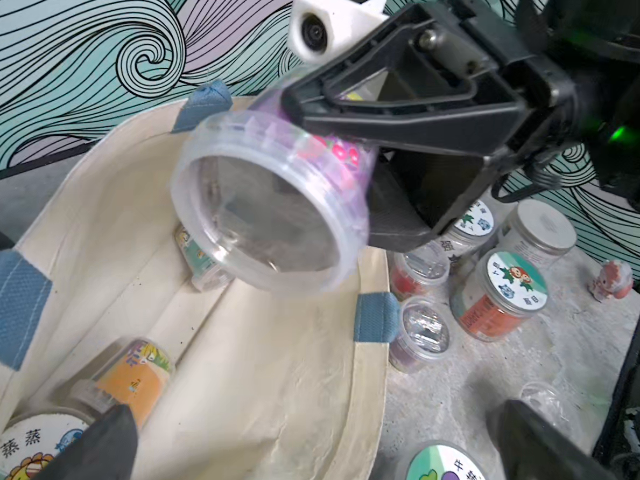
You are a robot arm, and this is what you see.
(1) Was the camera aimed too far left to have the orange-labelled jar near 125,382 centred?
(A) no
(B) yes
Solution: (A) no
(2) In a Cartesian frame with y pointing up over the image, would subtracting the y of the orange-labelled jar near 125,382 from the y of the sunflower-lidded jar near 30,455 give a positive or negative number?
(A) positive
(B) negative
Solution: (B) negative
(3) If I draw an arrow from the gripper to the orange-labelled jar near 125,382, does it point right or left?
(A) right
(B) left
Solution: (B) left
